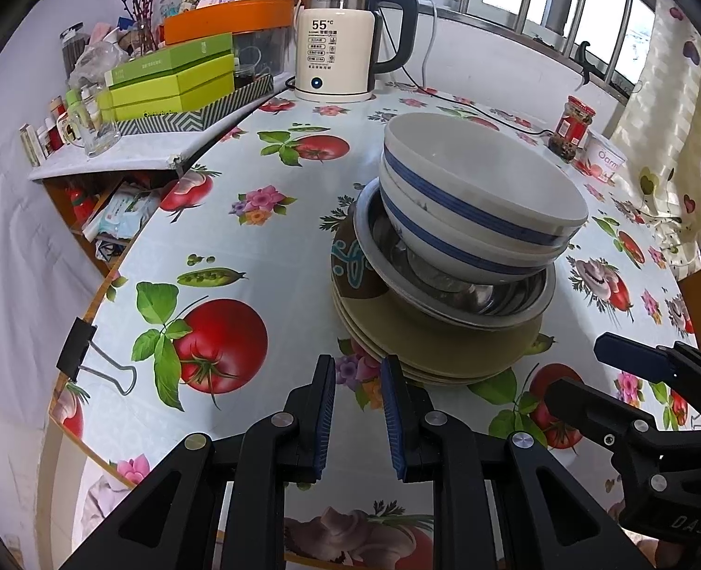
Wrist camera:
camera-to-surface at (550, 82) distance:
17.7 inches
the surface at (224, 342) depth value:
6.7 inches
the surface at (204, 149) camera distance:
14.4 inches
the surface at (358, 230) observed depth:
5.7 inches
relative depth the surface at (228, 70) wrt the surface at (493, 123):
-3.5 inches
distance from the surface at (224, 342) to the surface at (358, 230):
4.4 inches
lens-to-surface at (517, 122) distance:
20.0 inches
